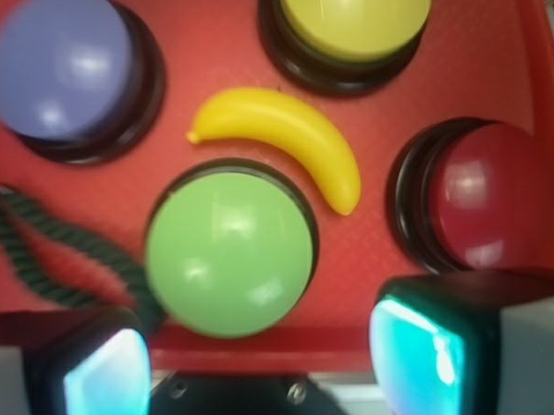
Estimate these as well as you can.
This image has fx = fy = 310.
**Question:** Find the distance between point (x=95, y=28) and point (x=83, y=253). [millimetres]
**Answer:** 105 millimetres.

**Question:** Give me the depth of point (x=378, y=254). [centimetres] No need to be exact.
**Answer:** 17 centimetres.

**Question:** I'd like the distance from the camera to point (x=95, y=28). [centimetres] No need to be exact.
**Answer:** 12 centimetres.

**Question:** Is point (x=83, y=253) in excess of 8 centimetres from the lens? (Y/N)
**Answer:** Y.

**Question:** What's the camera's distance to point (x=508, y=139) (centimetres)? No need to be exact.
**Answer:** 14 centimetres.

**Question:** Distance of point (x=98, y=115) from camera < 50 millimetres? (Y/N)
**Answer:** N.

